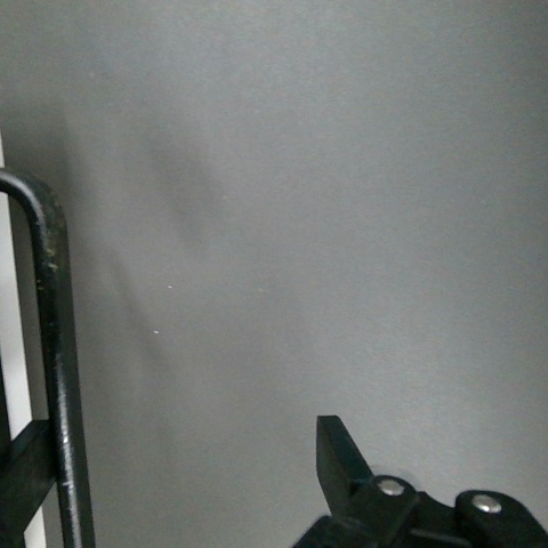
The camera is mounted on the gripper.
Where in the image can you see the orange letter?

no orange letter in this image

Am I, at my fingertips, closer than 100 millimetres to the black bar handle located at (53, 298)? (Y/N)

Y

